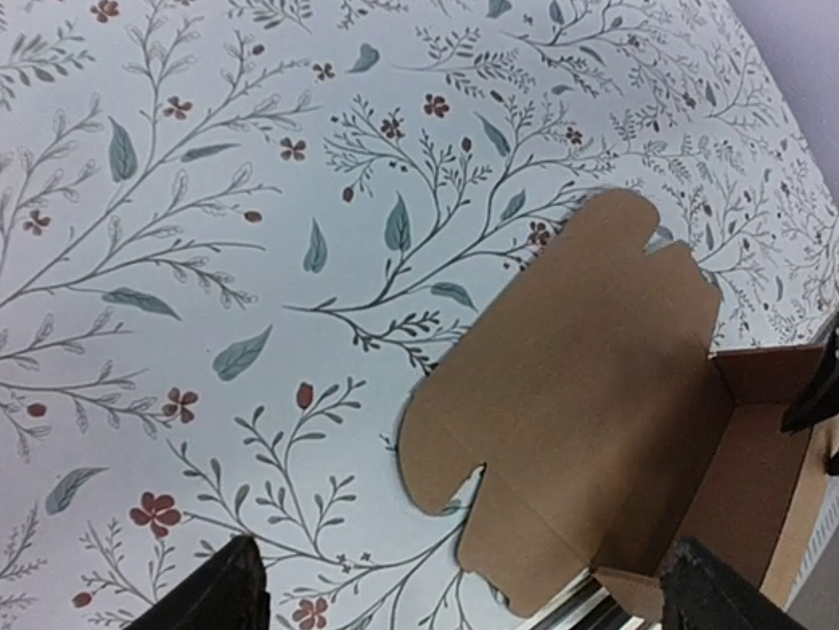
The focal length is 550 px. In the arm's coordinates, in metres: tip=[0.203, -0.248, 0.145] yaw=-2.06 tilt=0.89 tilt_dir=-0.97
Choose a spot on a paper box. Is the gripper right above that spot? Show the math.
Paper box: pixel (622, 442)
Where the gripper would land: (296, 508)
Gap right in the image ≈ 0.186 m
Gap up in the image ≈ 0.033 m
Image right, in the arm's axes = (cos(yaw), sin(yaw)) = (cos(-2.06), sin(-2.06)) = (-0.470, -0.883)
Image up, in the arm's axes = (-sin(yaw), cos(yaw)) = (0.883, -0.470)
Move = gap right × image right + gap up × image up = 0.186 × (-0.470, -0.883) + 0.033 × (0.883, -0.470) = (-0.058, -0.180) m
New position = tip + move = (0.203, -0.248) + (-0.058, -0.180) = (0.145, -0.428) m
Length of the move = √((-0.058)² + (-0.180)²) = 0.189 m
Lined up (within 0.02 m)? 0.189 ≥ 0.02, so no
